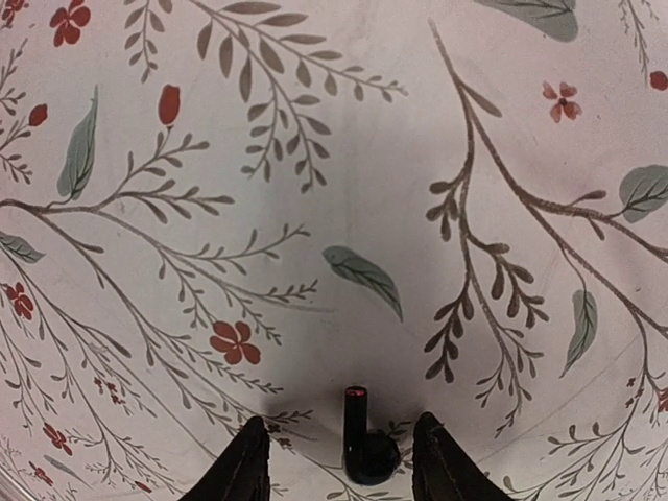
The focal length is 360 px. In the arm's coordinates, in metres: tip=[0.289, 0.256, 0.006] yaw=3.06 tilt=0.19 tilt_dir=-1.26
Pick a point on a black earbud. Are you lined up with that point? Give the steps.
Black earbud: at (362, 448)
Spot straight below the gripper: (340, 430)
Gap right in the image ≈ 0.006 m
Gap up in the image ≈ -0.003 m
Image right, in the arm's axes = (cos(yaw), sin(yaw)) = (cos(3.06), sin(3.06)) = (-0.997, 0.082)
Image up, in the arm's axes = (-sin(yaw), cos(yaw)) = (-0.082, -0.997)
Move = gap right · image right + gap up · image up = 0.006 · (-0.997, 0.082) + (-0.003) · (-0.082, -0.997) = (-0.006, 0.003) m
Goal = tip + move = (0.289, 0.256) + (-0.006, 0.003) = (0.283, 0.259) m
Distance to move = √((-0.006)² + 0.003²) = 0.007 m
Lined up (within 0.02 m)? 0.007 < 0.02, so yes
